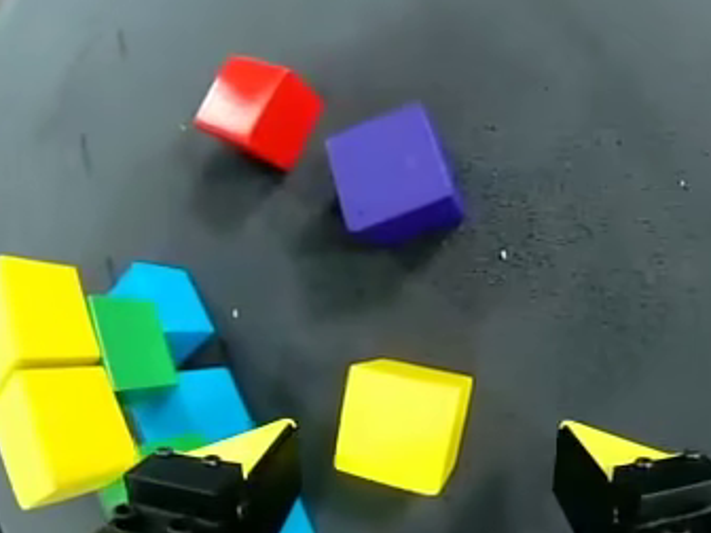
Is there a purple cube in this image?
yes
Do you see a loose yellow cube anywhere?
yes
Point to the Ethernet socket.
no Ethernet socket visible
